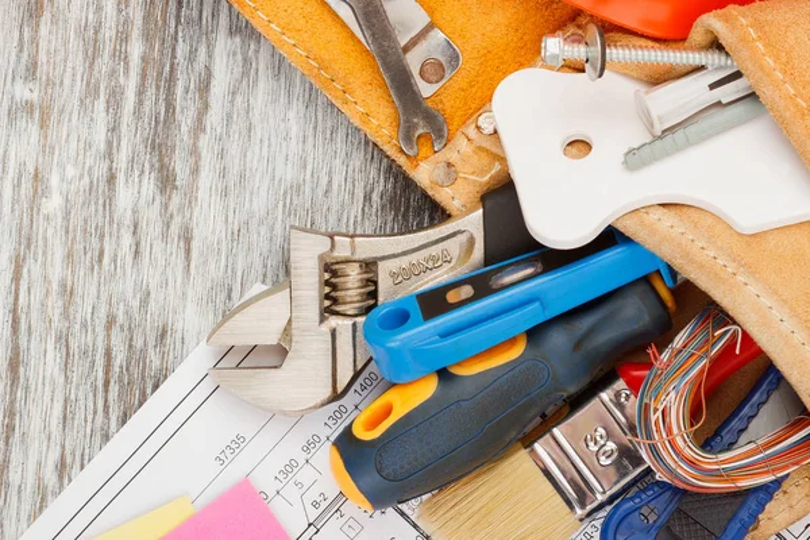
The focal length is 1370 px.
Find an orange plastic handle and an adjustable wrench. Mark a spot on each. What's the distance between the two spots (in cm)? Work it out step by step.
Orange plastic handle: pixel (714, 370), depth: about 41.9 cm
Adjustable wrench: pixel (351, 294), depth: about 42.0 cm
Gap in the image plane: about 11.4 cm
Depth gap = 42.0 - 41.9 = 0.1 cm
Total distance = sqrt(gap in the image plane^2 + depth gap^2) = sqrt(11.4^2 + 0.1^2) = 11.4 cm
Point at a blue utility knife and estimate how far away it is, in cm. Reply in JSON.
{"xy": [498, 304], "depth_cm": 40.5}
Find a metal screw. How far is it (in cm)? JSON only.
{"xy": [623, 54], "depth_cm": 38.5}
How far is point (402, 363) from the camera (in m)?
0.405
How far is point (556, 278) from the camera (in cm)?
40.5
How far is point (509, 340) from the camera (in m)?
0.417
